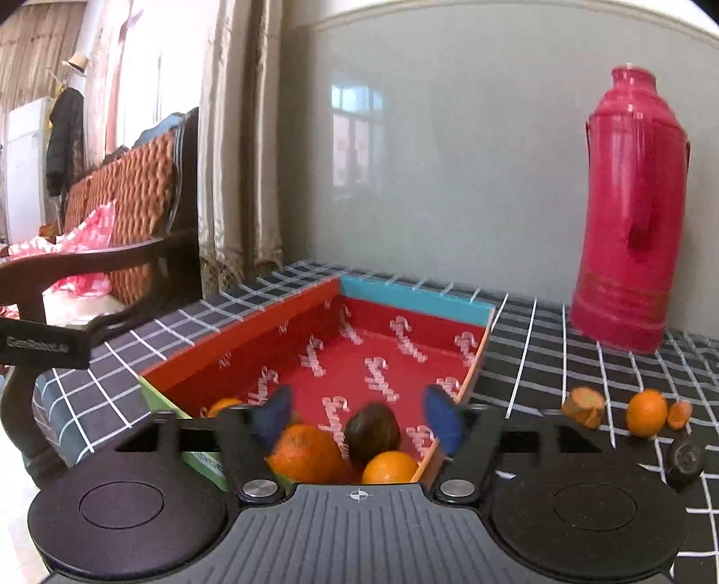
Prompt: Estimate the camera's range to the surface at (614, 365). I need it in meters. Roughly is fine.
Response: 0.29 meters

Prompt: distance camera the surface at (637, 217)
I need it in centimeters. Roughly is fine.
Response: 25 centimeters

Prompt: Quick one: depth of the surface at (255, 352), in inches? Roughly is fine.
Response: 10 inches

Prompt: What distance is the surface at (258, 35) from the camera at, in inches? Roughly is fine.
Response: 20 inches

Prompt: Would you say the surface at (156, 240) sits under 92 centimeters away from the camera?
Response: yes

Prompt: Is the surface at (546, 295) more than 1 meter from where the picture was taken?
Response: no

